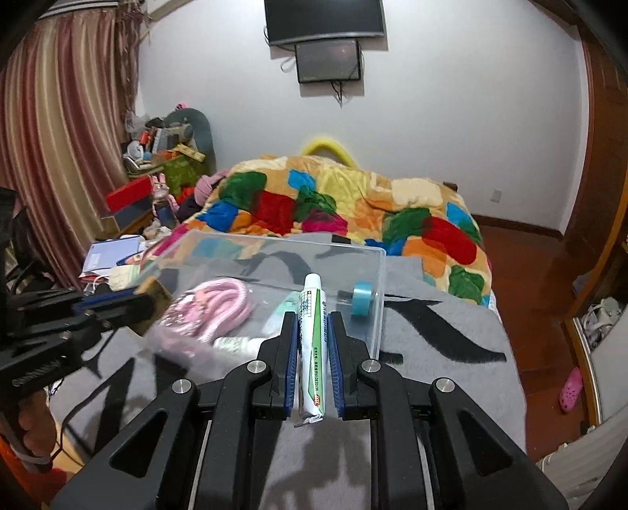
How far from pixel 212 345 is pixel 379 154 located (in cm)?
161.9

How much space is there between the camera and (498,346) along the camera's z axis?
0.652ft

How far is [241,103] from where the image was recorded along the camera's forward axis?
1.441m

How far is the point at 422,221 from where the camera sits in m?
0.609

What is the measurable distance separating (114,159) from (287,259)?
6.381ft

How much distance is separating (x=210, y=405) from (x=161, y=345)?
0.181 metres

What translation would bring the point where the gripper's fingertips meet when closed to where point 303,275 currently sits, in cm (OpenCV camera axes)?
(-0.7, -1.8, 16.5)

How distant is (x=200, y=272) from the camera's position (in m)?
0.331

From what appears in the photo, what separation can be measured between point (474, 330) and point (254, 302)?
27.1 centimetres

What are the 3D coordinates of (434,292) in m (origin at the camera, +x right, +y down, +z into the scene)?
(0.187, 0.048, 0.323)

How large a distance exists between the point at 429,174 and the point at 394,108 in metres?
0.522

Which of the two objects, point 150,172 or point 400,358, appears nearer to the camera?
point 400,358

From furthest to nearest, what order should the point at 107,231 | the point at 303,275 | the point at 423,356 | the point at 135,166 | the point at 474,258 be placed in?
the point at 135,166 → the point at 107,231 → the point at 474,258 → the point at 303,275 → the point at 423,356

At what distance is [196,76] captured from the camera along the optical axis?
1317 millimetres

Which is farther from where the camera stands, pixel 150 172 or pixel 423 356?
pixel 150 172

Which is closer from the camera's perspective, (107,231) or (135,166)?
(107,231)

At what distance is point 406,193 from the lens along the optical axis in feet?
2.364

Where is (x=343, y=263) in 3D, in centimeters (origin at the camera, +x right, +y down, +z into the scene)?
(3.8, 0.4, 26.9)

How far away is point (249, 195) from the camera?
0.712 meters

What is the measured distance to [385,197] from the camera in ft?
2.402

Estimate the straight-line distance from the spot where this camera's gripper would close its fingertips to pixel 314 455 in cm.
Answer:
11.8

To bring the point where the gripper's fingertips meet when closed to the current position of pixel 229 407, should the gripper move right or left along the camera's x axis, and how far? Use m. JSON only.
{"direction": "left", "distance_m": 0.024}

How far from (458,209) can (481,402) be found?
26.29 inches

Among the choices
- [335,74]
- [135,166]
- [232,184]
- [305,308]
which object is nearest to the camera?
[305,308]

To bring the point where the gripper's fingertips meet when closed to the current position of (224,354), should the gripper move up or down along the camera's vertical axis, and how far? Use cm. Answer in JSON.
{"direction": "down", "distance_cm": 2.9}

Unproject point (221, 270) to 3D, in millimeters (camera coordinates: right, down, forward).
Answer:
(-125, 14, 332)

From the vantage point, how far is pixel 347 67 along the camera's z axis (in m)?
1.103
